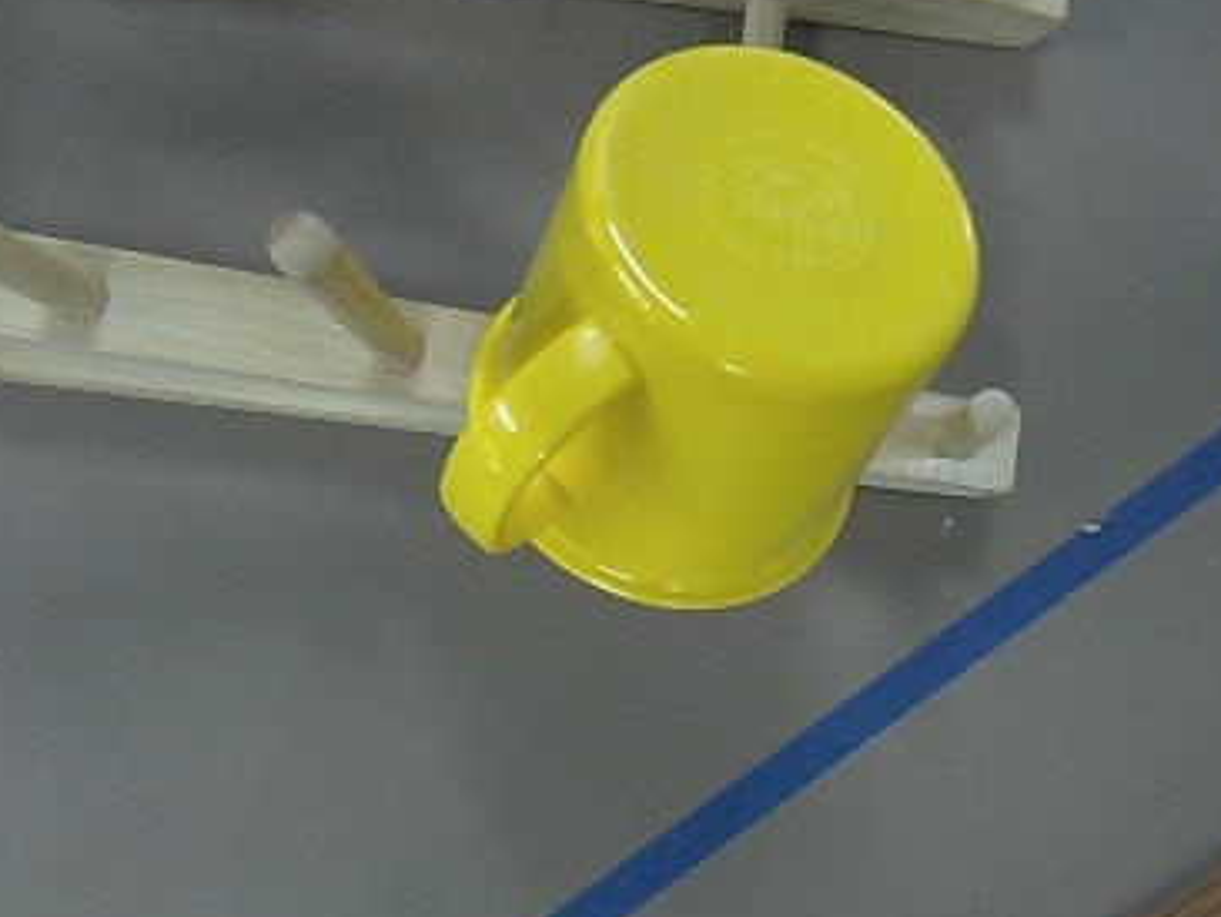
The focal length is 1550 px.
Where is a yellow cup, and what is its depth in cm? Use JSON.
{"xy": [750, 282], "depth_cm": 22.9}
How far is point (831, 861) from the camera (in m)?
0.337
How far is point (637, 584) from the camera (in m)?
0.275
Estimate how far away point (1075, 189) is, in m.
0.342
